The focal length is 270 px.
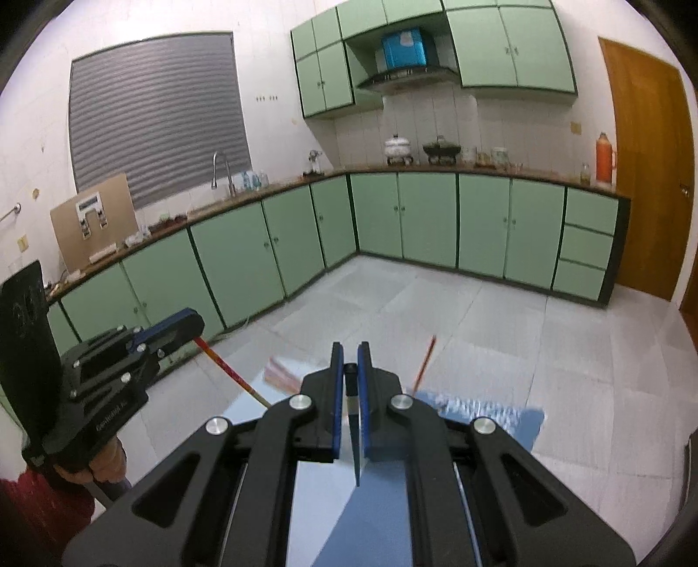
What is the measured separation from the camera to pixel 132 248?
103.6 centimetres

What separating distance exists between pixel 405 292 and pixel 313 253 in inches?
29.52

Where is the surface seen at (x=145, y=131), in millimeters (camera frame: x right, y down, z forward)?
(-1452, -1091, 1236)

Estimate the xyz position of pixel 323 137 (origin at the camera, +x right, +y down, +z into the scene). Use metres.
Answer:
(-0.281, -1.540, 2.476)

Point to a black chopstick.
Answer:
(352, 430)

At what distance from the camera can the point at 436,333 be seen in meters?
1.392

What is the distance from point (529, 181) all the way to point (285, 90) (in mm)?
2195

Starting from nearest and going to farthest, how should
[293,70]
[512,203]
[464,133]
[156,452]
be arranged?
1. [156,452]
2. [512,203]
3. [464,133]
4. [293,70]

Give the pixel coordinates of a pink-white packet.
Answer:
[278, 372]

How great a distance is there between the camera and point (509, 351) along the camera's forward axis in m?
1.160

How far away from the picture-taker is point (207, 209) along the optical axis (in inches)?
58.47

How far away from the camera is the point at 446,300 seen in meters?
1.638

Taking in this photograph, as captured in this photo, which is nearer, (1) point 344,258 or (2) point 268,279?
(2) point 268,279

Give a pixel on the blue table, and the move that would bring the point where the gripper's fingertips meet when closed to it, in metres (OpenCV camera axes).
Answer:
[384, 501], offset (0.052, 0.300, 0.184)

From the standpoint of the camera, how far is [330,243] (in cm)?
214.7

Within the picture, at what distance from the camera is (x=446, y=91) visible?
1.693m

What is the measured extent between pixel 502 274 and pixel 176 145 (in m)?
2.535

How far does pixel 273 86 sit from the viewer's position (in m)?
1.878

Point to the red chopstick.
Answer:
[227,370]

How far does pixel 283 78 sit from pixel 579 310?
3079 mm

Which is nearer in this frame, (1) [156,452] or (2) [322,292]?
(1) [156,452]
